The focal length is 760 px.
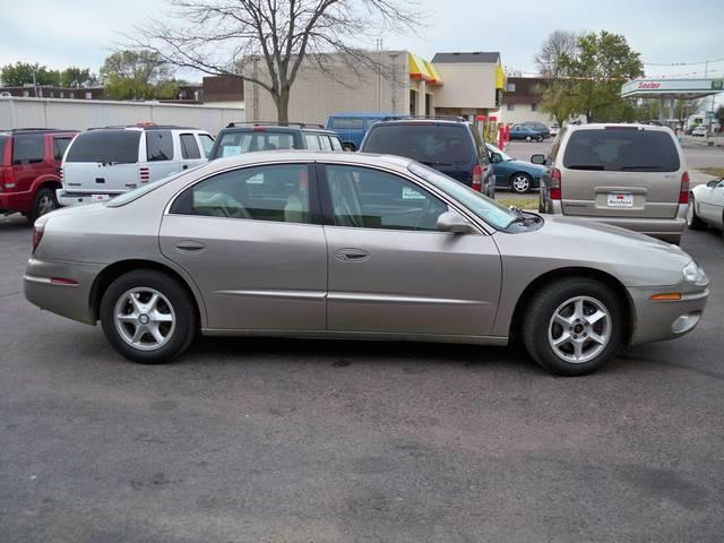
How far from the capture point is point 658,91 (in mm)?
44812

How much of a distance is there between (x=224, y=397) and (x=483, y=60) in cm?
4649

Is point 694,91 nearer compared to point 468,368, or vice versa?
point 468,368

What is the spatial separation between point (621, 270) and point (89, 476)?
3.65m

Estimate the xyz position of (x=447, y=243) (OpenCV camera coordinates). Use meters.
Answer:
(0.60, -0.20, 5.34)

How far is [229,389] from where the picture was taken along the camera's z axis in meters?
5.15

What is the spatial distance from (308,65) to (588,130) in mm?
28053

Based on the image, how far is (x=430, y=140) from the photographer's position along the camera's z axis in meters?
9.93

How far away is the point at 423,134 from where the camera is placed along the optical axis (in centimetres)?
995

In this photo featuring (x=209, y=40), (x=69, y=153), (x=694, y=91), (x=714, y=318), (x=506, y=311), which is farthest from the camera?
(x=694, y=91)

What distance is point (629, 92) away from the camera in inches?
1768

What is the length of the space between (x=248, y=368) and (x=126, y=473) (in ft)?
5.84

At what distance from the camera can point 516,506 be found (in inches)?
140

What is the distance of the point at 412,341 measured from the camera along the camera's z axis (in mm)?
5488

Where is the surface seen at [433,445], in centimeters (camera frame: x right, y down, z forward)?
(40, 97, 424)

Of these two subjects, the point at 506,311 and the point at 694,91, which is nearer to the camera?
the point at 506,311

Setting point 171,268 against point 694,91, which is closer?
point 171,268

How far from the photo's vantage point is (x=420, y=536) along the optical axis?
10.8 feet

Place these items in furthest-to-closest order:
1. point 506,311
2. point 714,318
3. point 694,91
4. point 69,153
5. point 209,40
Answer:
point 694,91 > point 209,40 > point 69,153 > point 714,318 > point 506,311

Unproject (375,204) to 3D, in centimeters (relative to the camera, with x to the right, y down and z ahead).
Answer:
(9, -49, 552)

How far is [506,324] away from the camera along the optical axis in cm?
538

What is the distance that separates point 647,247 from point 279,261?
268 cm

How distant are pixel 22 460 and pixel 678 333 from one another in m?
4.36
